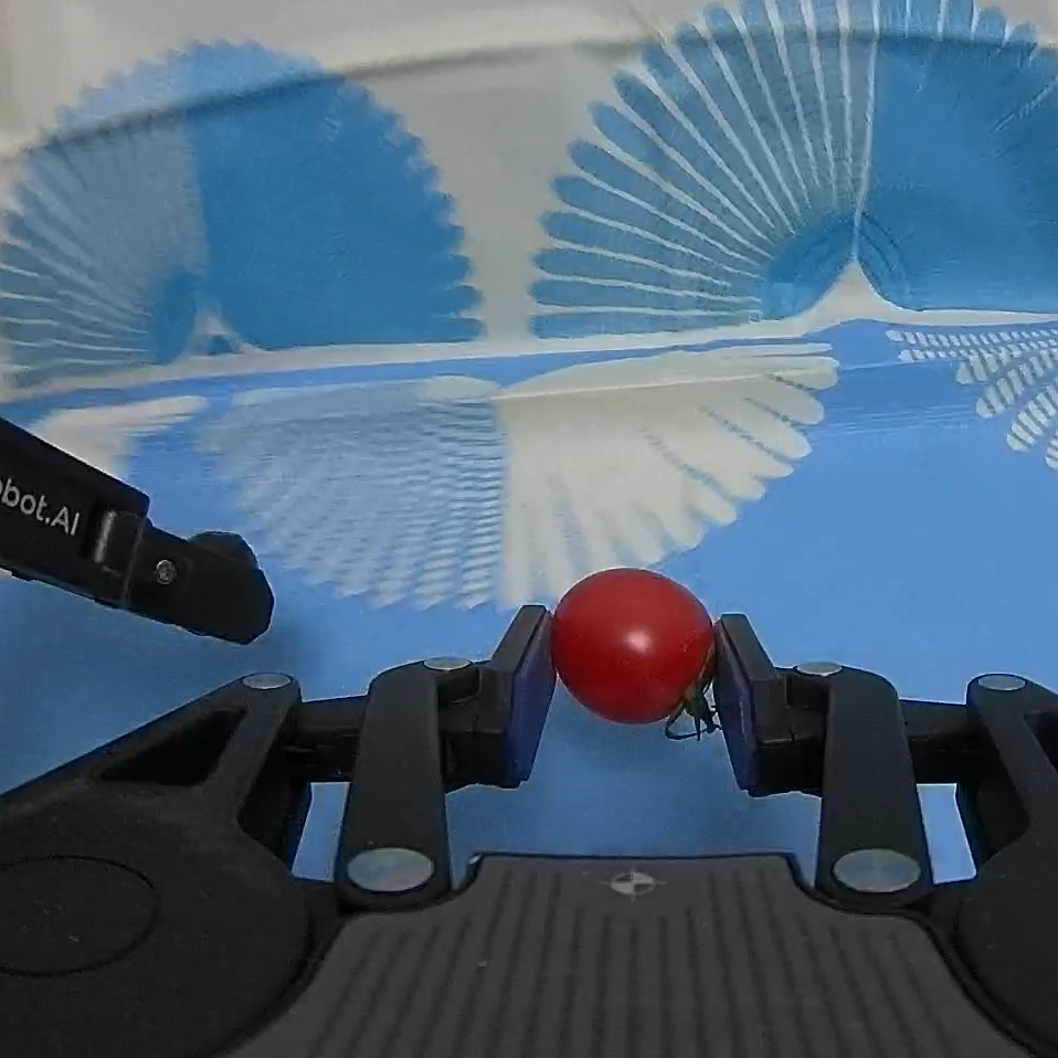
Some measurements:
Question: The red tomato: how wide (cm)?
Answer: 2.7 centimeters

